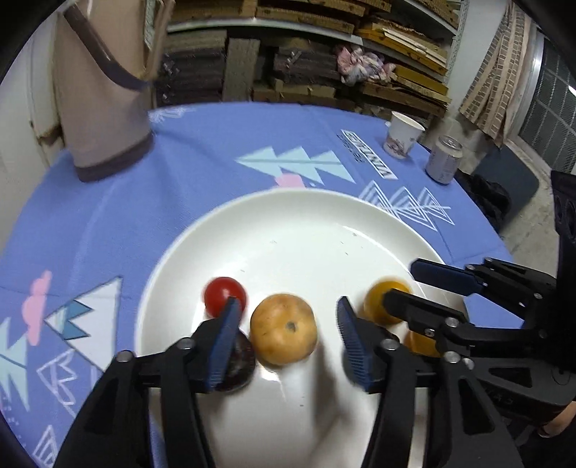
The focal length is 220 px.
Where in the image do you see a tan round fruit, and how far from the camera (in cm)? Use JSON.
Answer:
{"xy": [283, 328], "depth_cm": 12.1}

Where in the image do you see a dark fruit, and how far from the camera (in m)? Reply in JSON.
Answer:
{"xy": [239, 364], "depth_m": 0.113}

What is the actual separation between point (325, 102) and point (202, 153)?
44.94 inches

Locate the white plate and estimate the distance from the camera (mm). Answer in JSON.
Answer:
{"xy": [306, 238], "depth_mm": 204}

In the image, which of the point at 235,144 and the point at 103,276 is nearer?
the point at 103,276

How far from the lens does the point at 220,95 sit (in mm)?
1002

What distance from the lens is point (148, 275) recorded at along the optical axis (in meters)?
0.17

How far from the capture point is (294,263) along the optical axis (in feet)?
0.62

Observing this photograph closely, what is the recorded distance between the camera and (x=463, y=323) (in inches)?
3.31

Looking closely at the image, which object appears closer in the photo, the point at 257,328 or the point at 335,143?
the point at 257,328

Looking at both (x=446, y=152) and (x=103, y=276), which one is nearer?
(x=103, y=276)

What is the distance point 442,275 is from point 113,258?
28.6cm

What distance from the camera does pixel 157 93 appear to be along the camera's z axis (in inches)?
33.57

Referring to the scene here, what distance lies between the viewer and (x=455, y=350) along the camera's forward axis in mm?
71

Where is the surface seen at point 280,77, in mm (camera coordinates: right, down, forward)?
(-47, -941, 986)

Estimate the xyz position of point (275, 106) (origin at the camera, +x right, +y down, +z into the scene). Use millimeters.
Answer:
(-33, -335, 458)

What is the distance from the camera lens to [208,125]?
349mm

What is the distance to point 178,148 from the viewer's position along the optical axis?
0.962ft

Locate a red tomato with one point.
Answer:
[223,295]

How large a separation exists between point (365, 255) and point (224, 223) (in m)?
0.13

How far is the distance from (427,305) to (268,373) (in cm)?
10.9
